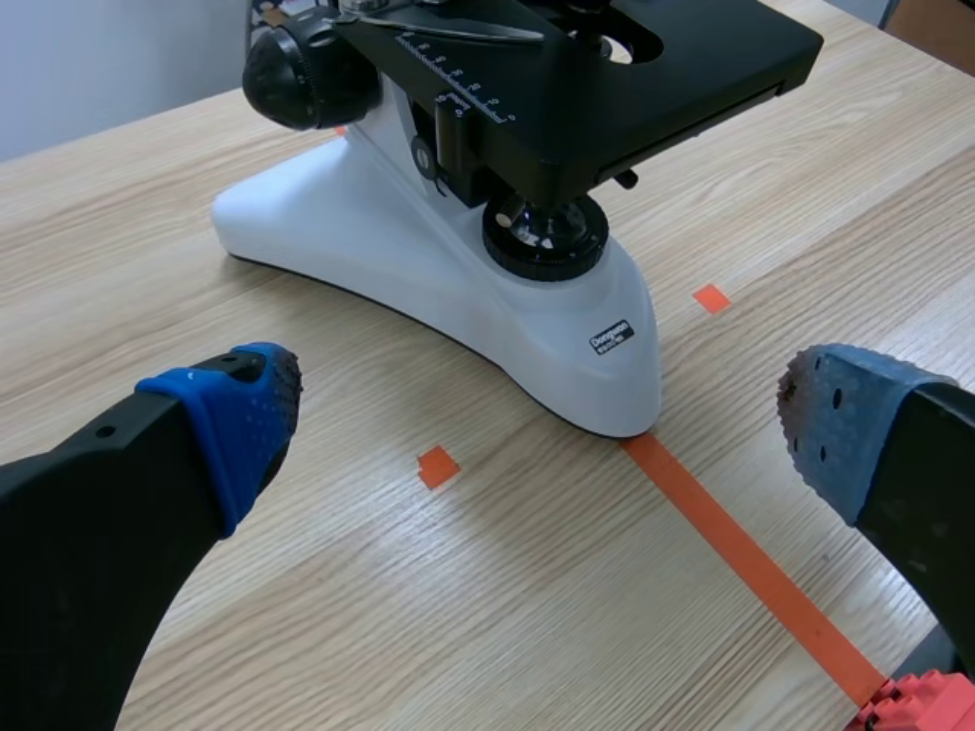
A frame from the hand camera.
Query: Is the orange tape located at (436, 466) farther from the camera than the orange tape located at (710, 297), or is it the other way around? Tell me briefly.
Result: I think the orange tape located at (710, 297).
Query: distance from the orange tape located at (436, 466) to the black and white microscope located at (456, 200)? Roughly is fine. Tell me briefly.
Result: About 140 millimetres, straight-line.
